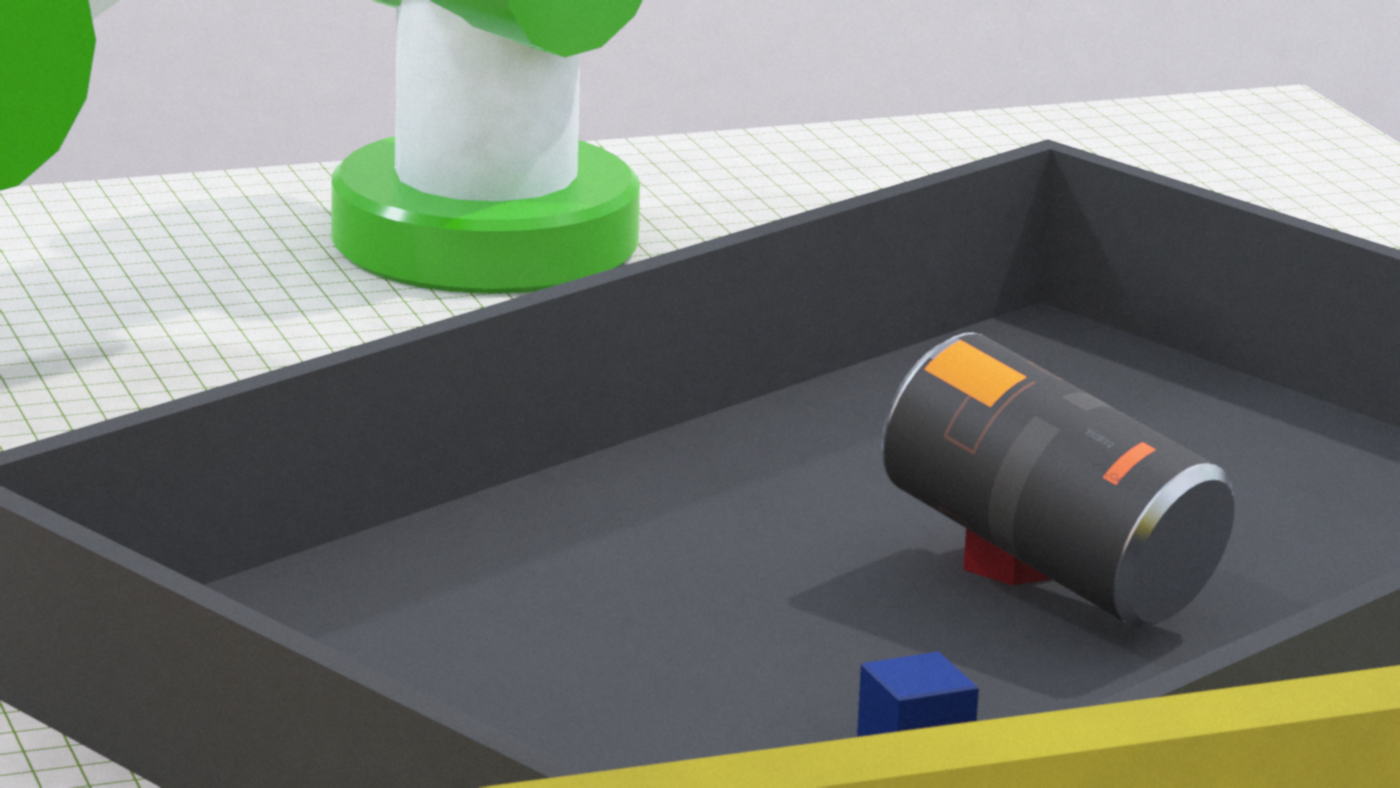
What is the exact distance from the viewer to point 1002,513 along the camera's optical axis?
1.526 m

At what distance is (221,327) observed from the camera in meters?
1.816

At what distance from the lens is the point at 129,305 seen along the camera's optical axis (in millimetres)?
1837

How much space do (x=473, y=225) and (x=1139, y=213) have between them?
29.3 cm

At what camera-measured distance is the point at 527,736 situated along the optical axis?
144.5 centimetres

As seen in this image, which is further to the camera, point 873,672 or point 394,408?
point 394,408

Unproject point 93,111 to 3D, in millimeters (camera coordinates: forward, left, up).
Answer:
(4287, 621, 289)

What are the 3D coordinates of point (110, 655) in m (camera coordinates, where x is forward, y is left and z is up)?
(1.408, 0.198, -0.088)

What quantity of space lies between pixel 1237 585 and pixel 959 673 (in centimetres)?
19.3

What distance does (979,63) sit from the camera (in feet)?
14.655

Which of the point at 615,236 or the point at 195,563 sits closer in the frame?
the point at 195,563

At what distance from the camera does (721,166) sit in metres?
2.048

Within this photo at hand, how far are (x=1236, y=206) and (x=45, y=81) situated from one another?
50.5 cm

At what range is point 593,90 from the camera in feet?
14.399

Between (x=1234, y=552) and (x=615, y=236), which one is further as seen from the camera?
(x=615, y=236)

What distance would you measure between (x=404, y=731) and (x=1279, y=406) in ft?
1.903

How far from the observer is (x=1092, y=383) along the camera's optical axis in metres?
1.781
